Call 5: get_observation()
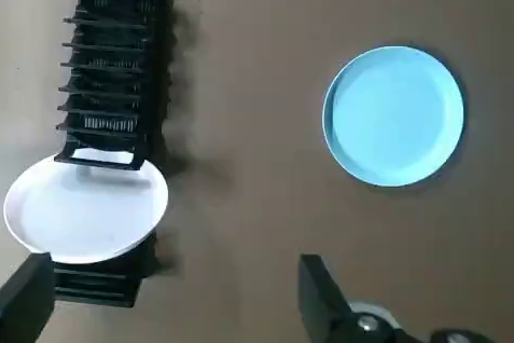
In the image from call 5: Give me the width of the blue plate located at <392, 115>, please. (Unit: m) ~0.185 metres
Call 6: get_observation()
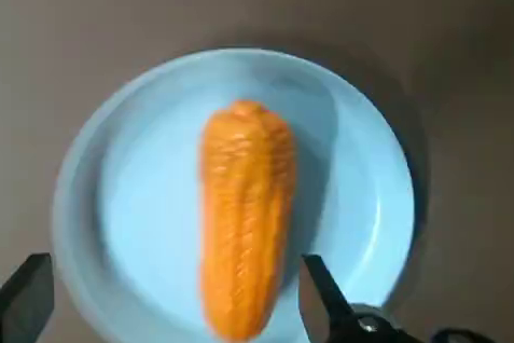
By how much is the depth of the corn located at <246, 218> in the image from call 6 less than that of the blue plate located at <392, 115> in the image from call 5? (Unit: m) 0.381 metres
